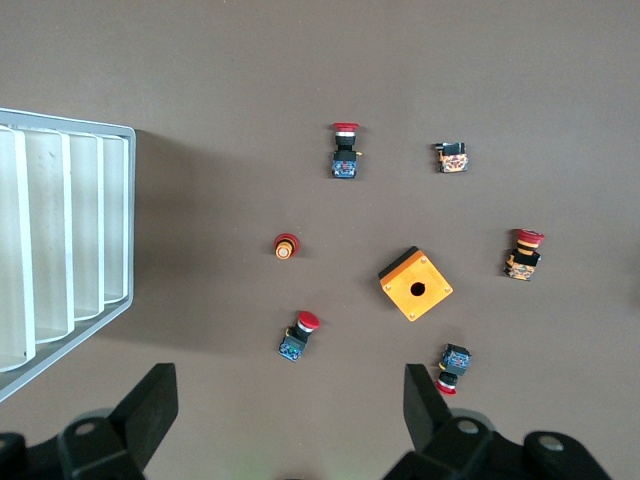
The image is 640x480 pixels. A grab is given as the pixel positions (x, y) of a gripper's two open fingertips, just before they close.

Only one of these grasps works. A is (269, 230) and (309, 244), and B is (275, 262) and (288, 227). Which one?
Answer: B

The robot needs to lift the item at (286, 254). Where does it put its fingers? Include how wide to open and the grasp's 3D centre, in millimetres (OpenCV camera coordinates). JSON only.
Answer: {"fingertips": [[266, 238], [305, 254]], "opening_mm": 65, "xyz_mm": [-57, 3, 601]}

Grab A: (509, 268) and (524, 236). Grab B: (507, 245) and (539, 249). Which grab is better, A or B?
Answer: B

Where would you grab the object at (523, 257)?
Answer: [[506, 278], [527, 226]]

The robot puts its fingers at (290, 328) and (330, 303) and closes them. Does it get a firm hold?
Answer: No

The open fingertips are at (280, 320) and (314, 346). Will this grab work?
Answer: Yes

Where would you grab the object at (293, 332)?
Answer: [[283, 324], [313, 340]]

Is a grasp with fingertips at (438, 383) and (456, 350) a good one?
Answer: No

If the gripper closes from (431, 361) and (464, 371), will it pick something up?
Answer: Yes

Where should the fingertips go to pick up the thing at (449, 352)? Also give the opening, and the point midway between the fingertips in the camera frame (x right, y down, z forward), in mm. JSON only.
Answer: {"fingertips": [[424, 374], [475, 362]], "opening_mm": 88, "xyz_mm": [214, 210, 652]}

